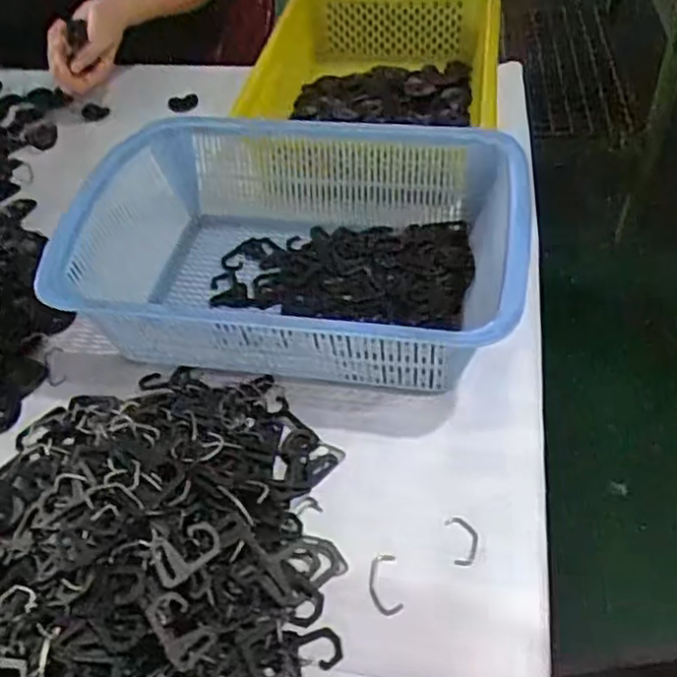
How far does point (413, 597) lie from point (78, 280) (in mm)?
343

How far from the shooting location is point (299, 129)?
647 mm

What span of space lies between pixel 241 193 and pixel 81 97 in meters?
0.291

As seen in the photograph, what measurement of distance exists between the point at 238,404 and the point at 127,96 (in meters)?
0.475

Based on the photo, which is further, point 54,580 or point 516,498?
point 516,498

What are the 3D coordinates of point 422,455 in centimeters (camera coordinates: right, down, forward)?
(6.2, 8.5, 52.1)

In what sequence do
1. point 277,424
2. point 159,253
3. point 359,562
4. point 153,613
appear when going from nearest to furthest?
point 153,613 < point 359,562 < point 277,424 < point 159,253

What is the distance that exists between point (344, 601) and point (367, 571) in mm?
25

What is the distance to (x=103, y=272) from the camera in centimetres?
58.2

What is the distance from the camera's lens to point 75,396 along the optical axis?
1.872ft

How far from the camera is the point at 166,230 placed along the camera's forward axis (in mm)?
665

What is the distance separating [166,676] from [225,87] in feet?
2.204

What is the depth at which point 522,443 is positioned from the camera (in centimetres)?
52.2

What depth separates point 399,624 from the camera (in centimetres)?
43.8

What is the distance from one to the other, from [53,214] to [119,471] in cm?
36.3

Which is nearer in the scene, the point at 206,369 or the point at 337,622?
the point at 337,622

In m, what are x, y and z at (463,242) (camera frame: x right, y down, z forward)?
(0.115, -0.088, 0.655)

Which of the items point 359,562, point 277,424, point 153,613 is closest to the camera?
point 153,613

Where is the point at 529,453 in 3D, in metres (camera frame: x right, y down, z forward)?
(0.138, 0.083, 0.515)

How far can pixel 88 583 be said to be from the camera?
419mm

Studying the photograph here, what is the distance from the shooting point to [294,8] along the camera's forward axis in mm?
785

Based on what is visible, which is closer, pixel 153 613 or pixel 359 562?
pixel 153 613

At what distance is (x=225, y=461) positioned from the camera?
489 mm
